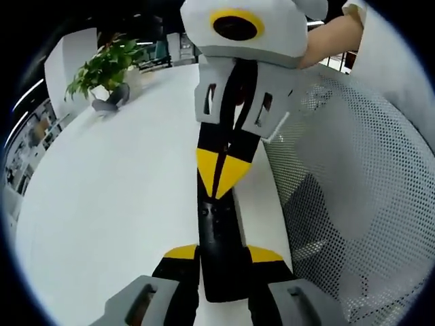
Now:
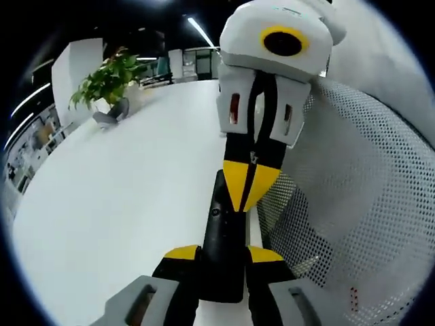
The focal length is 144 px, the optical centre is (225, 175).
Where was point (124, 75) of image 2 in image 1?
[123, 60]
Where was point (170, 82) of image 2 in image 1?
[169, 65]
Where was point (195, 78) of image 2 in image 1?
[193, 61]
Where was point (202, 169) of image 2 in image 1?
hidden
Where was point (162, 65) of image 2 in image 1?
[160, 49]
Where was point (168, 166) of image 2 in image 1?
[180, 154]
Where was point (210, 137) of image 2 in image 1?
hidden
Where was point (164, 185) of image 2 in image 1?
[179, 176]
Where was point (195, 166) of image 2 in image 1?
hidden
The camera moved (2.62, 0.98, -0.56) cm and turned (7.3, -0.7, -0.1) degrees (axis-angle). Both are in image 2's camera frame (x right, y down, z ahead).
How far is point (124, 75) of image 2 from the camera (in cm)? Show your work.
In image 1: (123, 60)
Lens distortion: too large to triangulate
Depth by eye ≈ 35.6 cm
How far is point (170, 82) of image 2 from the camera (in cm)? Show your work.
In image 1: (169, 65)
Lens distortion: too large to triangulate
Depth by eye ≈ 145.7 cm
